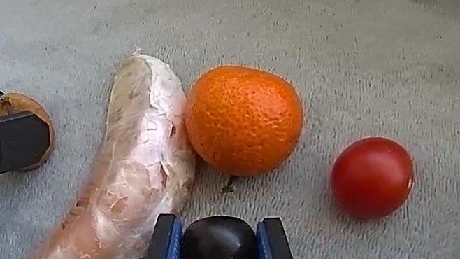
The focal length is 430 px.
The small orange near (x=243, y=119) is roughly 35 mm across.
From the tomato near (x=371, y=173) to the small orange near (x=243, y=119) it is 40 mm.
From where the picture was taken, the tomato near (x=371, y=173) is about 117 mm away.
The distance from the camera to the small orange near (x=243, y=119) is 124 mm.
